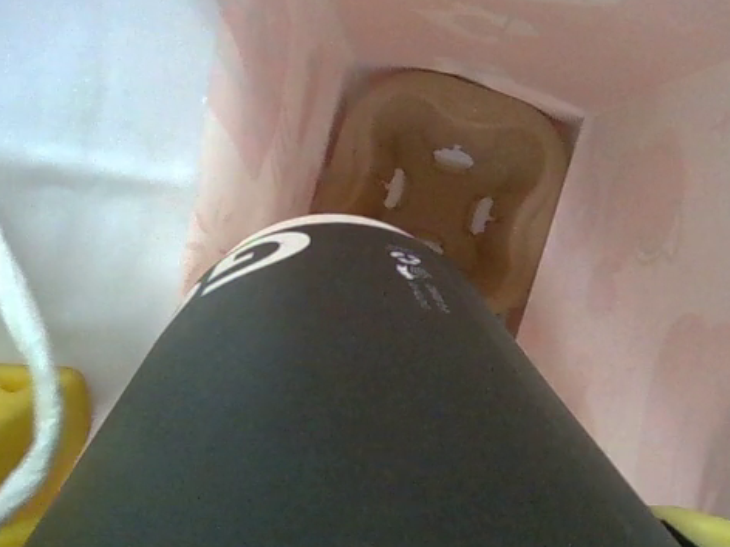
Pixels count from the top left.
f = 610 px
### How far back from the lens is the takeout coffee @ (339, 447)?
5.3 centimeters

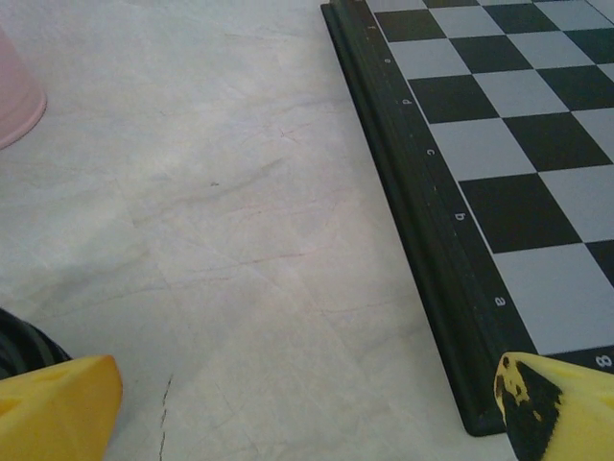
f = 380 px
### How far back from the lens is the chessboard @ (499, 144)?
18.8 centimeters

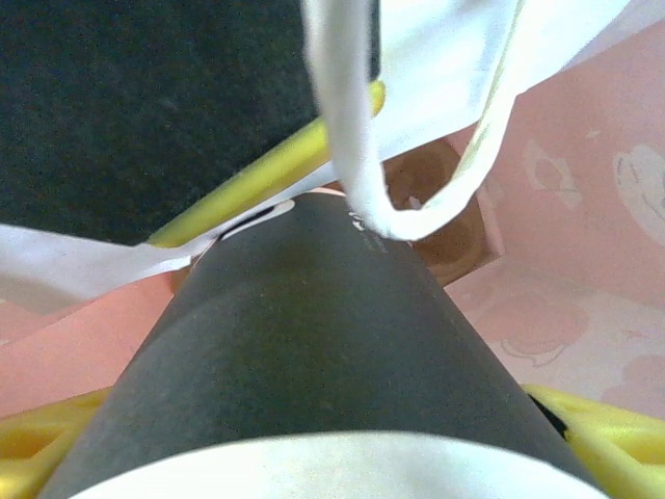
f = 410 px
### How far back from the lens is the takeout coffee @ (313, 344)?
5.2 centimeters

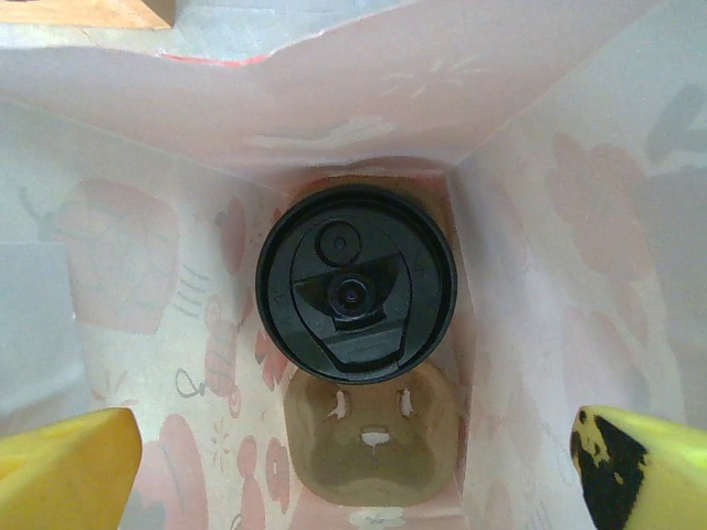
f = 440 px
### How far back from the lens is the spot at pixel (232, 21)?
31.9 centimeters

